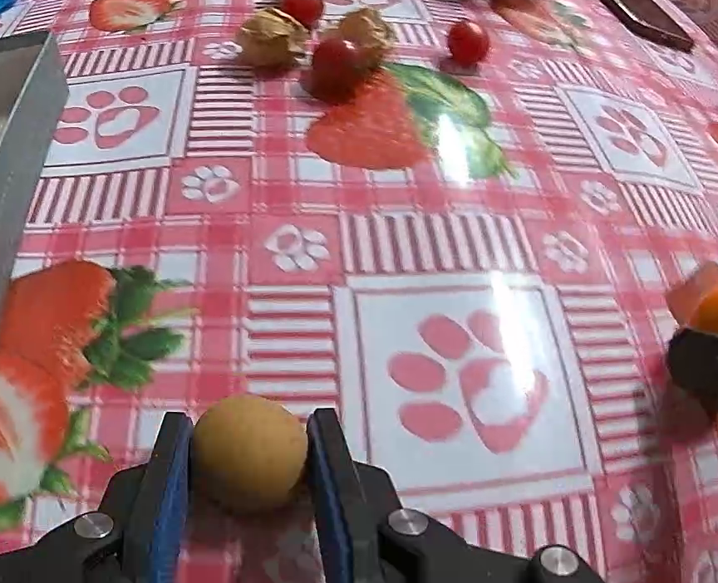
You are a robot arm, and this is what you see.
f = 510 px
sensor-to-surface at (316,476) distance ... 10 cm
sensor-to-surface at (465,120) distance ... 21 cm
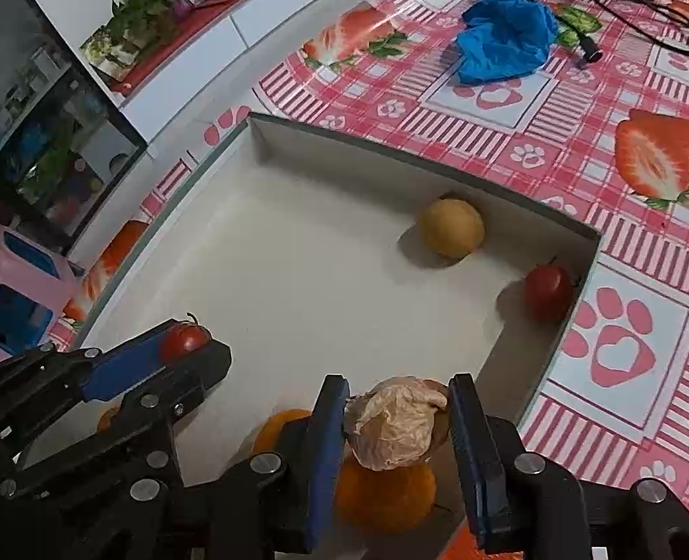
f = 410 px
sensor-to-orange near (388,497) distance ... 12 cm
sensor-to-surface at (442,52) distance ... 27 cm
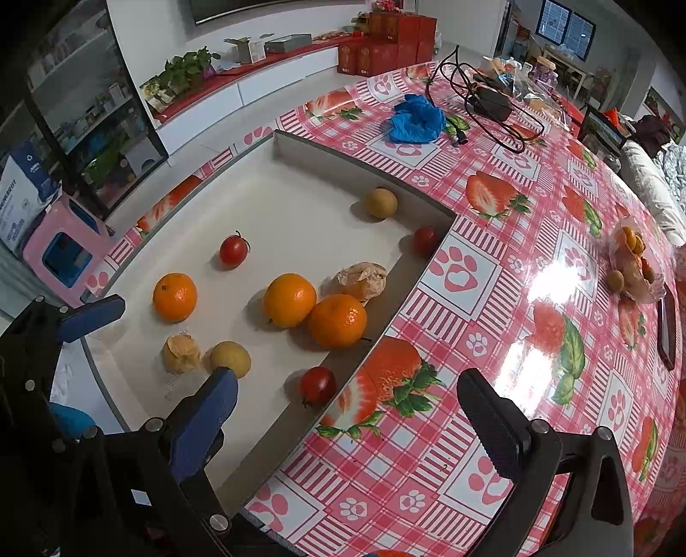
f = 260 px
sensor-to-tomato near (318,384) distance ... 15 cm
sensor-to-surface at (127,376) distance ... 16 cm
